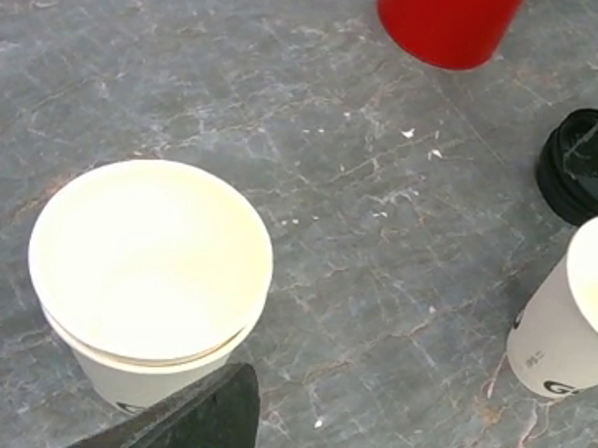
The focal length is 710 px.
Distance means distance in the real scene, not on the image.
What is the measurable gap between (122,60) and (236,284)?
0.239 metres

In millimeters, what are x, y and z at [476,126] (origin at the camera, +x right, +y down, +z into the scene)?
(137, -76, 543)

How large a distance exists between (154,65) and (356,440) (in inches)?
11.02

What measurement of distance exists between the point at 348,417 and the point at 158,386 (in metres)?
0.134

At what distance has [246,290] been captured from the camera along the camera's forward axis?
12.45 inches

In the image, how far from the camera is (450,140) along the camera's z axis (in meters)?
0.529

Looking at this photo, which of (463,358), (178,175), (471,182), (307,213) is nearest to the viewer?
(178,175)

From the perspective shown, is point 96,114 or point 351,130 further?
point 351,130

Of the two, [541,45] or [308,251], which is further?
[541,45]

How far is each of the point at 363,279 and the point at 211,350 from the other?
0.599 feet

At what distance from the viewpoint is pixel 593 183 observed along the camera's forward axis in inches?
19.19

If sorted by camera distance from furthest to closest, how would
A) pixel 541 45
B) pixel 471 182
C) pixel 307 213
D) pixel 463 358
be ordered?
1. pixel 541 45
2. pixel 471 182
3. pixel 307 213
4. pixel 463 358

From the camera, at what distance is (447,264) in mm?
473

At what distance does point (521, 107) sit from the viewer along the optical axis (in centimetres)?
56.3

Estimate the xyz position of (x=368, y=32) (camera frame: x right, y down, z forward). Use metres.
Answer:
(0.056, -0.148, 0.570)

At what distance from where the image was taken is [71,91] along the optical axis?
0.489 metres

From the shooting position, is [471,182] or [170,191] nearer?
[170,191]

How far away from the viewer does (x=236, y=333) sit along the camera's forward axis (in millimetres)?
288

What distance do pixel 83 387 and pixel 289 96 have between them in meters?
0.239

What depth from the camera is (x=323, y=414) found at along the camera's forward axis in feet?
1.330

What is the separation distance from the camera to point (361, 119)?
52.3 centimetres

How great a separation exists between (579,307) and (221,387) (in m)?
0.262

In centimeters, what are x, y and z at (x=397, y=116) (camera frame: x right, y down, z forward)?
(7.4, -7.9, 53.2)
